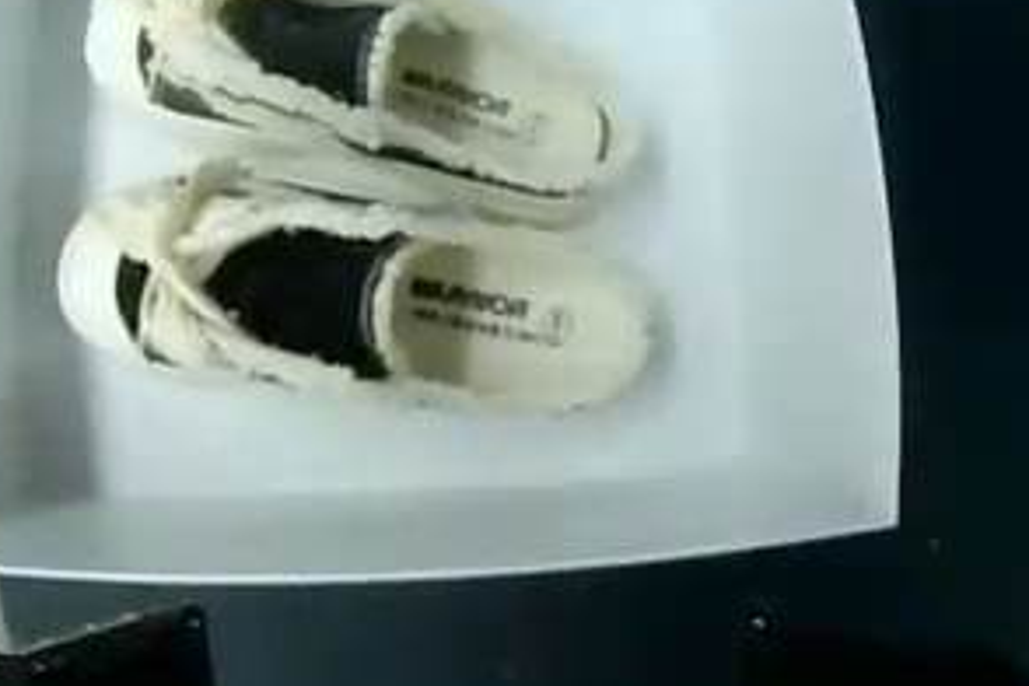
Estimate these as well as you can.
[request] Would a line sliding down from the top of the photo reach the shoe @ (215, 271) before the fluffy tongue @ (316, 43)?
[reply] No
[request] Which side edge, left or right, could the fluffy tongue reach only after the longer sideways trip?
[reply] Right
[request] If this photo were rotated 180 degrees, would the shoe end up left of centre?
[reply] No
